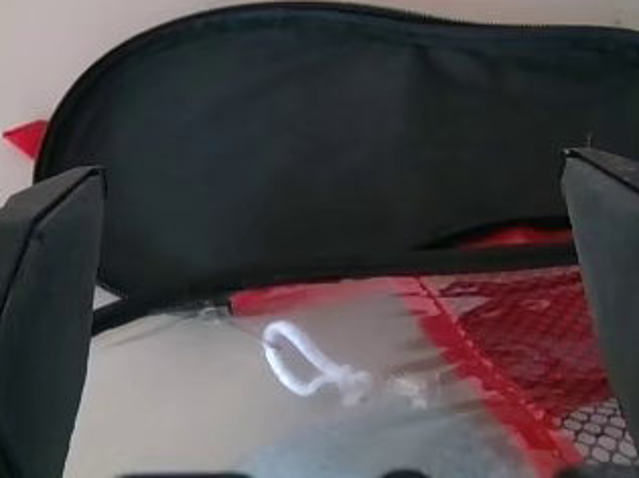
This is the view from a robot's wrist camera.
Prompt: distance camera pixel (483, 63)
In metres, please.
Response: 0.347 metres

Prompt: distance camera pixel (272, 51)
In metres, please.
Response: 0.367 metres

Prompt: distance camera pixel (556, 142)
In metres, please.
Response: 0.314 metres

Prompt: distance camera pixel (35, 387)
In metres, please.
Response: 0.090 metres

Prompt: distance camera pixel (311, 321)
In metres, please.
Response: 0.278 metres

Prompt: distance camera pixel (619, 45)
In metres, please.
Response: 0.341 metres

